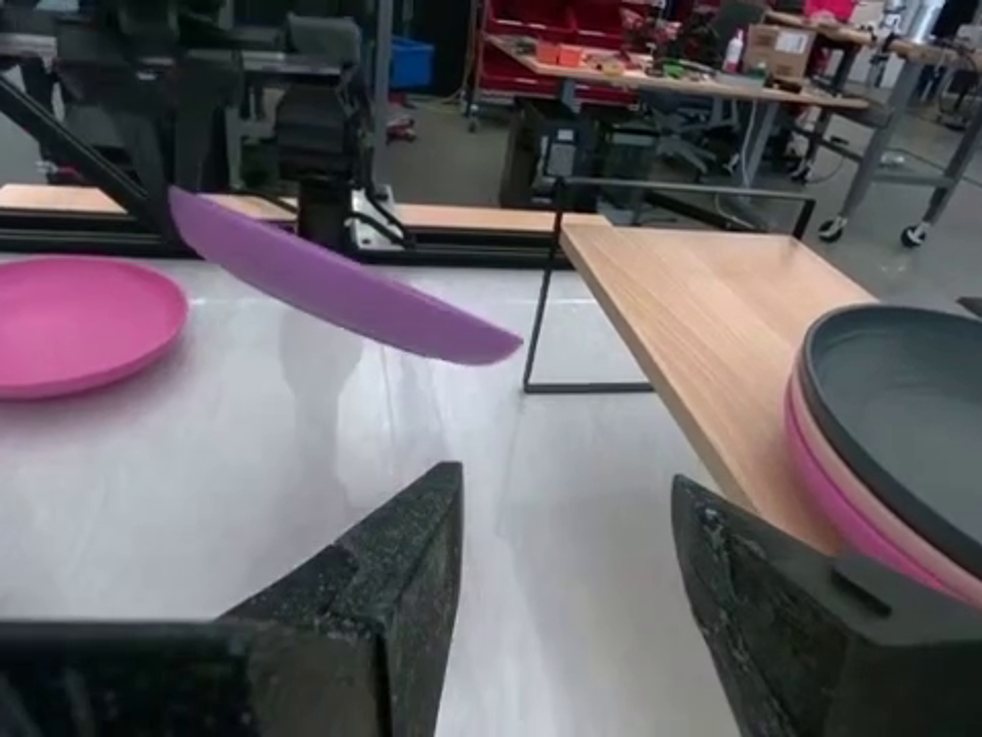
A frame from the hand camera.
Sliding the wooden board at (710, 297) straight sideways out of the frame, which way is the longer trip, left or right? Answer: left
Laying a cloth over one half of the frame, right or left, which half leaves the part of the wooden board at (710, 297) covered? Answer: right
